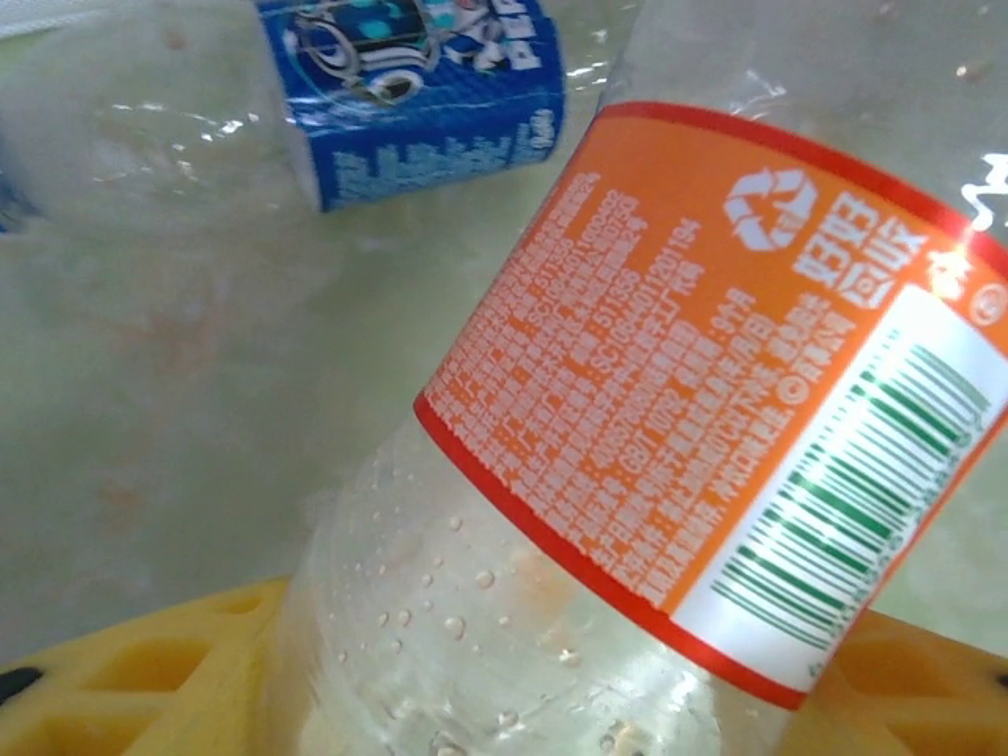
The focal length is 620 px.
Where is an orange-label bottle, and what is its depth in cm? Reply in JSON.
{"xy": [722, 385], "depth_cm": 5.4}
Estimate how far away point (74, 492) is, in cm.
17.1
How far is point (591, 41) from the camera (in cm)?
18.6
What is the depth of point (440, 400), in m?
0.068
